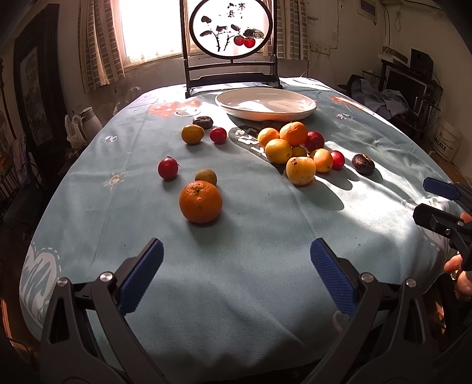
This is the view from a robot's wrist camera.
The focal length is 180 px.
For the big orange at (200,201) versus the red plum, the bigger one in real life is the big orange.
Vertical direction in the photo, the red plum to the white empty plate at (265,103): up.
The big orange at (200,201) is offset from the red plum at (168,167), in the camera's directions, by 6 centimeters to the right, 4 centimeters down and 7 centimeters back.
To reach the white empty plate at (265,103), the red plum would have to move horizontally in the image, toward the right.
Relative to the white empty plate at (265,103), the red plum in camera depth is closer.
